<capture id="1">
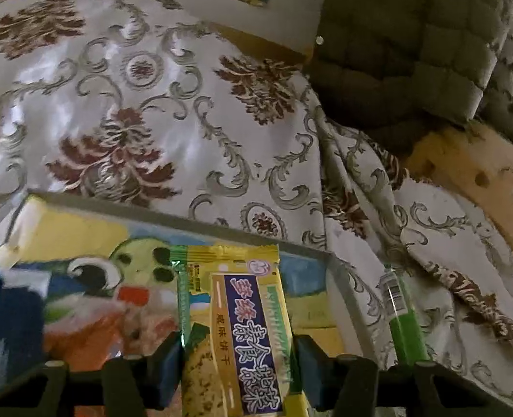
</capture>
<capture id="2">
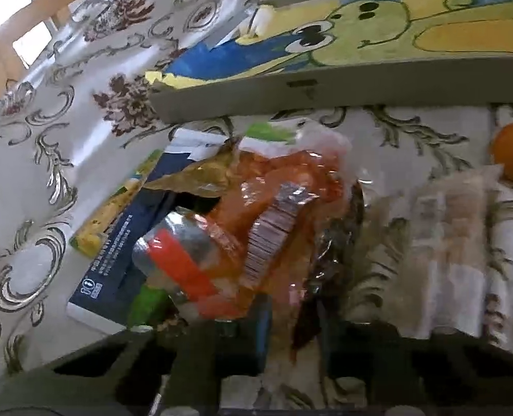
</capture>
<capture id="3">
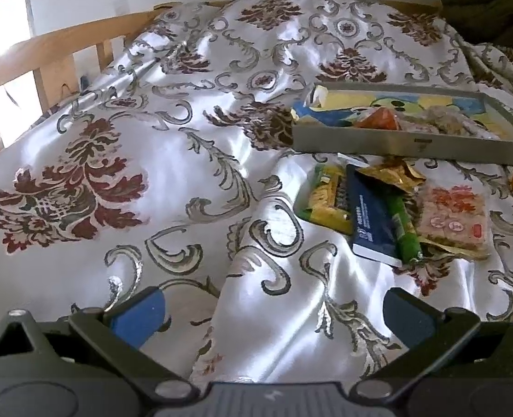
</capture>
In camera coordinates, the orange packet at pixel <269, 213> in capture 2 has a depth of 7 inches.
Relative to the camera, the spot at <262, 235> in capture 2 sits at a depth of 7 inches.
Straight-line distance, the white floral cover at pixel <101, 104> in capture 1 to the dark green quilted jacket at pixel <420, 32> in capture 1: 23 inches.
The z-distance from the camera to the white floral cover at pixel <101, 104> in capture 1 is 17 inches.
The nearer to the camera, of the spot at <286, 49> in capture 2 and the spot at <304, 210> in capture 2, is the spot at <304, 210> in capture 2.
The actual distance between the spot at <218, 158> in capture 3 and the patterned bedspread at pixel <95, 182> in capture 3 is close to 5 inches.
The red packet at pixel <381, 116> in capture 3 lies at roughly 17 inches from the camera.
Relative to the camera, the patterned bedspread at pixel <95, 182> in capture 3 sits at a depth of 12 inches.
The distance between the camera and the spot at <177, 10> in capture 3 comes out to 38 inches.
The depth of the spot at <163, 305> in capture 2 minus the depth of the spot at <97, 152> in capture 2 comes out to -6 inches.
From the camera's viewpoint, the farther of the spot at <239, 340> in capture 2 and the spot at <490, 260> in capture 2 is the spot at <490, 260> in capture 2.
